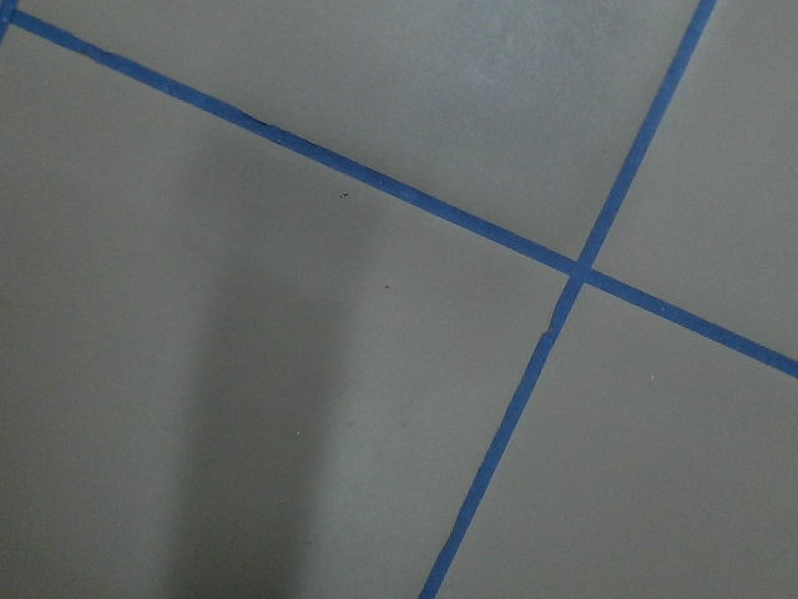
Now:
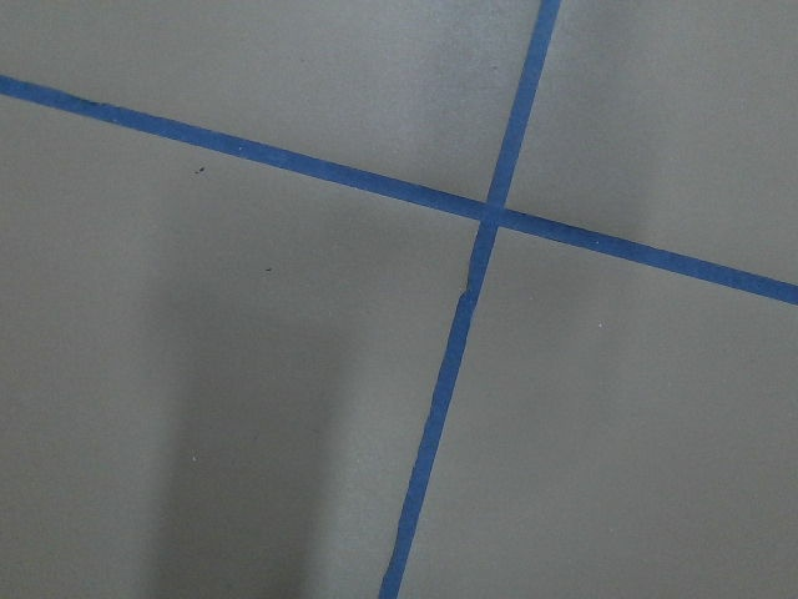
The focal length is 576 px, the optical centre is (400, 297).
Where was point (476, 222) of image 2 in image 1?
[566, 276]
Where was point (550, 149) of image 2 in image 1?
[637, 225]
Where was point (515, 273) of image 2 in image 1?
[590, 323]
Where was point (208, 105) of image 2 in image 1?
[360, 141]
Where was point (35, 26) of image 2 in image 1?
[223, 47]
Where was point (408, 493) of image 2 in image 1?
[471, 488]
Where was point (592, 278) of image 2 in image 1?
[653, 338]
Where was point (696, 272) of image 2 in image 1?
[737, 346]
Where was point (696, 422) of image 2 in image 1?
[715, 467]
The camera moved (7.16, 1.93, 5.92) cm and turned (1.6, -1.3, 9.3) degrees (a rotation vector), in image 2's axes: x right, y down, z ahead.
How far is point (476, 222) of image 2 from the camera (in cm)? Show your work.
In image 1: (566, 276)
Lens distortion: small
Without the rotation = (566, 276) rotated by (-1.6, 1.3, -9.3) degrees = (576, 264)
Disparity in x = 576 − 476 = 100 px
Pixels from centre = 576 − 400 = 176 px
Depth = (focal length × move right − pixels from centre × move ahead) / disparity = (576 × 7.16 − 176 × 5.92) / 100 = (4124.16 − 1041.92) / 100 = 3082.24 / 100 = 30.8 cm
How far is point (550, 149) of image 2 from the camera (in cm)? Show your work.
In image 1: (637, 225)
Lens distortion: small
Without the rotation = (637, 225) rotated by (-1.6, 1.3, -9.3) degrees = (638, 202)
Disparity in x = 638 − 550 = 88 px
Pixels from centre = 638 − 400 = 238 px
Depth = (focal length × move right − pixels from centre × move ahead) / disparity = (576 × 7.16 − 238 × 5.92) / 88 = (4124.16 − 1408.96) / 88 = 2715.2 / 88 = 30.9 cm
